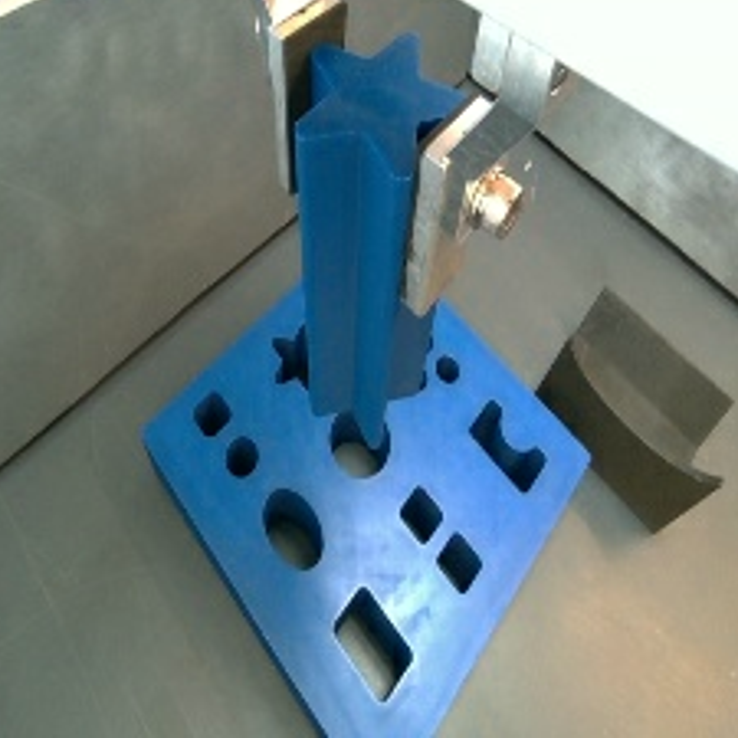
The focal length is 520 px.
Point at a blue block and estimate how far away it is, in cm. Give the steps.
Location: (411, 562)
Opposite edges: (250, 614), (510, 375)
Span in the image = sqrt((510 - 250)^2 + (614 - 375)^2) = 353 px
Real span ≈ 22.7 cm
Depth = focal length * real span / span in the image = 520 * 22.7 / 353 = 33.4 cm
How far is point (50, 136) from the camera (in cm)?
37.7
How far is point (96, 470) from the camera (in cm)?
38.7
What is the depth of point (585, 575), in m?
0.380
